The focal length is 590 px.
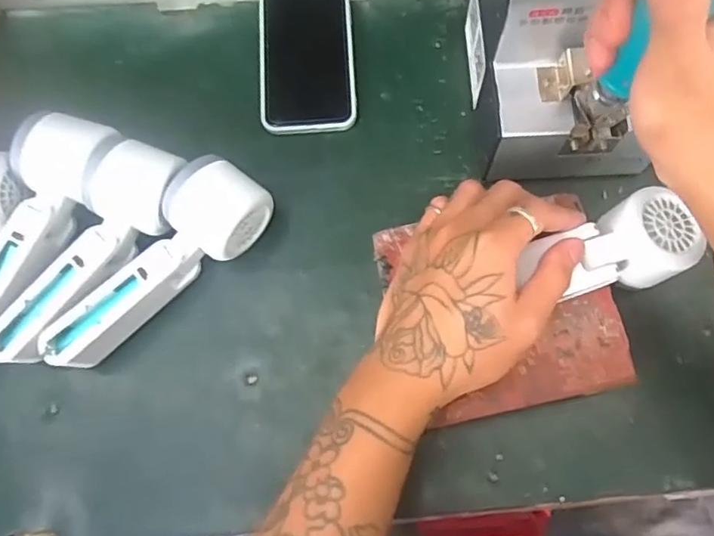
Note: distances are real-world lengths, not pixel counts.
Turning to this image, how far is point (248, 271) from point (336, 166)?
0.337 feet

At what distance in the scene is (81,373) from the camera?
42.2 centimetres

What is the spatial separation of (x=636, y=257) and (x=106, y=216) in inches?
13.90

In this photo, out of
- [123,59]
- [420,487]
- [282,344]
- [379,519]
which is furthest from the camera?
[123,59]

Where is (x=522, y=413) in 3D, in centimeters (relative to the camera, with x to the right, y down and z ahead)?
(11.2, 9.7, 39.5)

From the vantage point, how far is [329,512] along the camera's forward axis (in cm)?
30.4

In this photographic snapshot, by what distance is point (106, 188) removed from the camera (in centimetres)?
40.9

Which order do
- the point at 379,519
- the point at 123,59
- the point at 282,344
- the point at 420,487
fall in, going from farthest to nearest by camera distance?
1. the point at 123,59
2. the point at 282,344
3. the point at 420,487
4. the point at 379,519

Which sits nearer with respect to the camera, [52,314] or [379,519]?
[379,519]

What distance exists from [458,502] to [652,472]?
0.422ft

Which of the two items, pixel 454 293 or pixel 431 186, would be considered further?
pixel 431 186

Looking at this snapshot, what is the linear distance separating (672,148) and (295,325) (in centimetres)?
27.0

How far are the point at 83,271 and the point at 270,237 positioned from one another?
0.123 metres

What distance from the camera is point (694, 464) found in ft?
1.260

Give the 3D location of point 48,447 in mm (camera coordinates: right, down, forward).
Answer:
(-200, 116, 416)

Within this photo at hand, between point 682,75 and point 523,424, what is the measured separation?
9.59 inches

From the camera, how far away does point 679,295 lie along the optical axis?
40.8cm

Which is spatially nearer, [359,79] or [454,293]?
[454,293]

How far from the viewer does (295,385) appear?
41.5 centimetres

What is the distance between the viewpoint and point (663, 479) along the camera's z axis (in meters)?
0.381

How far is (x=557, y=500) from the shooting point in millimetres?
382

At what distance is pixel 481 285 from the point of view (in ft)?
1.017

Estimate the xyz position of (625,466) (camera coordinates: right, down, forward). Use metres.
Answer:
(0.175, 0.129, 0.382)
